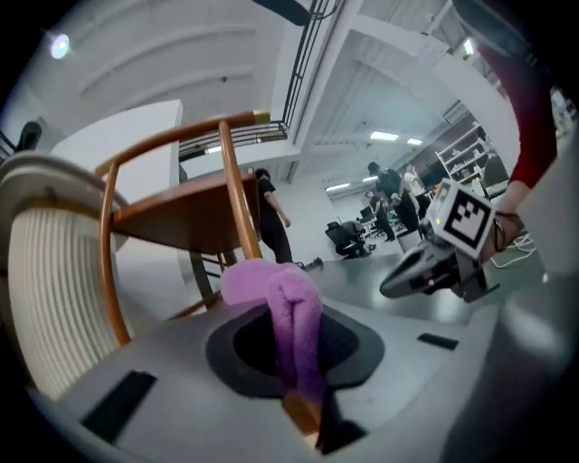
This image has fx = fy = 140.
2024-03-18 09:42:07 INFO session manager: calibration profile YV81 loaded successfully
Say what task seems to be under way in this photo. Handling a soft cloth with a gripper
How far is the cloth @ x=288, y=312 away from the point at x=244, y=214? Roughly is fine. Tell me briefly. A string stretched from the cloth @ x=288, y=312 to the point at x=244, y=214 would measure 11cm.
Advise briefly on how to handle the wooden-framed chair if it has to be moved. Grip its wooden frame firmly
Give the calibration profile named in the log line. YV81
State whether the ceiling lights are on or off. On
